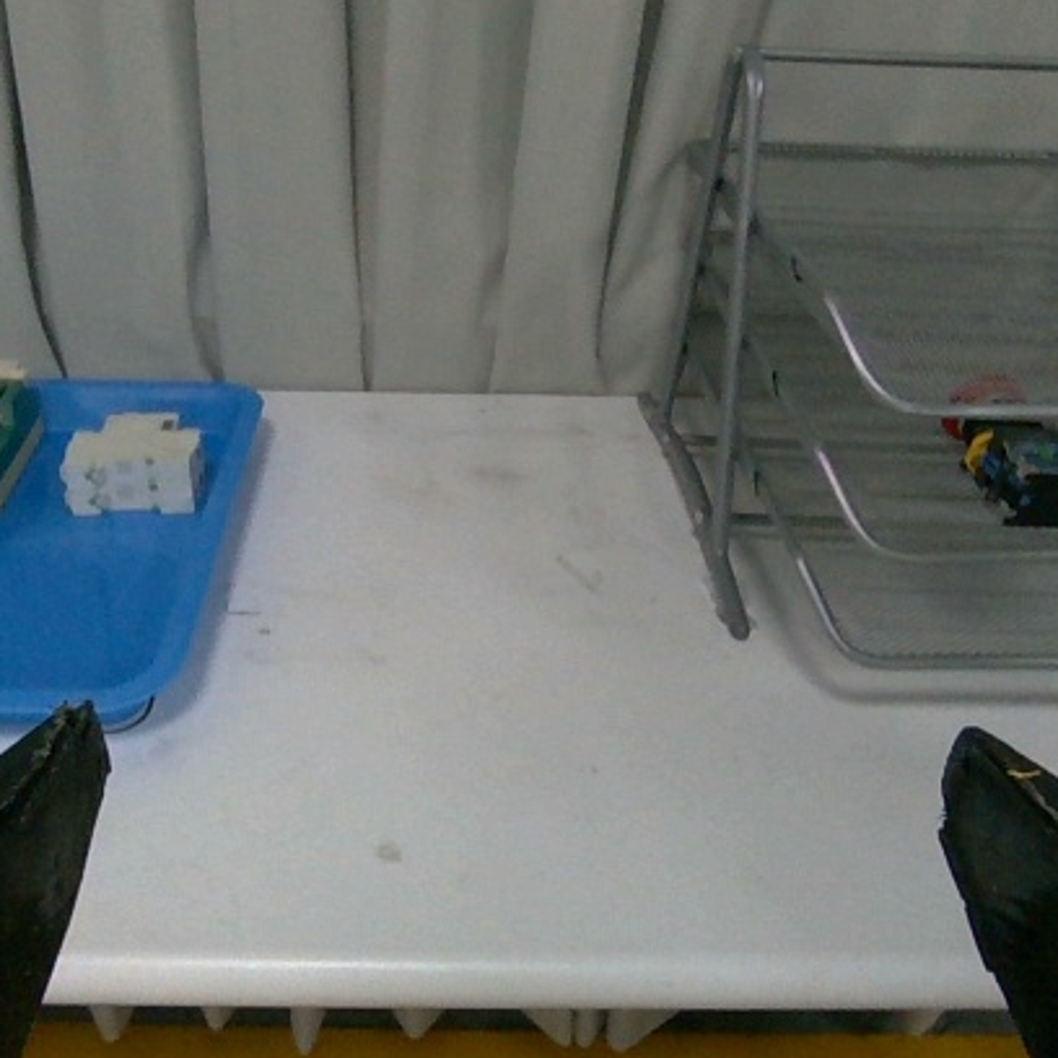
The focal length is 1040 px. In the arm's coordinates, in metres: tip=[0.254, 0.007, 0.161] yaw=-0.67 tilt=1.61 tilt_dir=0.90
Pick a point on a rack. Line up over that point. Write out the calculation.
Rack: at (844, 322)
Going straight down, the gripper lands: below the image
Offset right in the image ≈ 0.165 m
Offset up in the image ≈ 0.320 m
Image right, in the arm's axes = (cos(yaw), sin(yaw)) = (cos(-0.67), sin(-0.67)) = (0.784, -0.621)
Image up, in the arm's axes = (-sin(yaw), cos(yaw)) = (0.621, 0.784)
Move = offset right × image right + offset up × image up = 0.165 × (0.784, -0.621) + 0.320 × (0.621, 0.784) = (0.328, 0.148) m
New position = tip + move = (0.254, 0.007) + (0.328, 0.148) = (0.582, 0.155) m
Length of the move = √(0.328² + 0.148²) = 0.360 m
Lined up before moving (within 0.02 m)? 0.360 ≥ 0.02, so no
